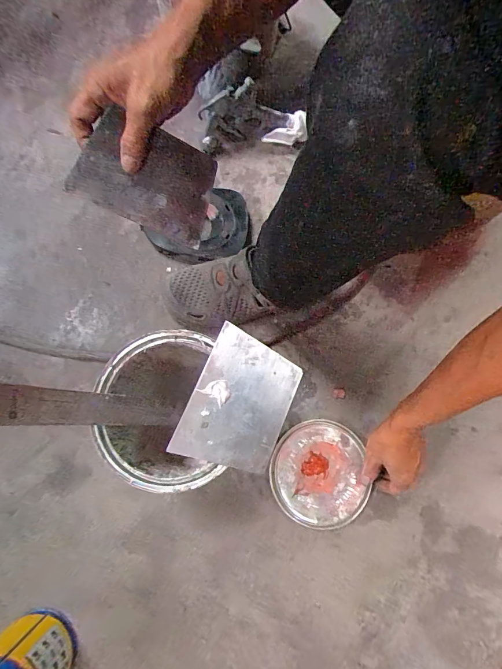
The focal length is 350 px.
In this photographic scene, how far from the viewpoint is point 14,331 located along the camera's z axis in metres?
0.615

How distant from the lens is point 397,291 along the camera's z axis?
2.037 ft

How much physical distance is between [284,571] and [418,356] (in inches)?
15.92

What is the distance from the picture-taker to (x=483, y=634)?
497mm

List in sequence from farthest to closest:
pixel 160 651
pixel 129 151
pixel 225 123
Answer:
pixel 225 123 → pixel 160 651 → pixel 129 151

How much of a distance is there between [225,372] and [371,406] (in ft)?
1.051

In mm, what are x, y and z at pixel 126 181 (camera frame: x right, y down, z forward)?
(-129, -159, 360)

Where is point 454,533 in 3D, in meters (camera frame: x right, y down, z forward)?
(0.310, 0.304, 0.531)

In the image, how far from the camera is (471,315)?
2.022ft

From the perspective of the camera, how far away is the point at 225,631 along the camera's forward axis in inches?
19.26

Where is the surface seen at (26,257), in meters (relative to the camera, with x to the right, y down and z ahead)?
(-0.401, -0.138, 0.623)

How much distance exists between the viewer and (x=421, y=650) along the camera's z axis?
1.609ft

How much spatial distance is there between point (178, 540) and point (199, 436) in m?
0.255

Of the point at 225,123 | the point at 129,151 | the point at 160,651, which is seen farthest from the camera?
the point at 225,123

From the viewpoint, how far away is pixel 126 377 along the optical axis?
0.435 meters

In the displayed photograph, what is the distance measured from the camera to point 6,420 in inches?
10.59

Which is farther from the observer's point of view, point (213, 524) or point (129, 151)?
point (213, 524)

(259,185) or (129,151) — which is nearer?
(129,151)

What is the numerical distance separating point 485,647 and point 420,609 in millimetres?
99

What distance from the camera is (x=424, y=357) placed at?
605 mm

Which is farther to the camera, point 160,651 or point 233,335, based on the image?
point 160,651

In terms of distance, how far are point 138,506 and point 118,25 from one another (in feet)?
3.033

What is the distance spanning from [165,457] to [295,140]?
0.584m
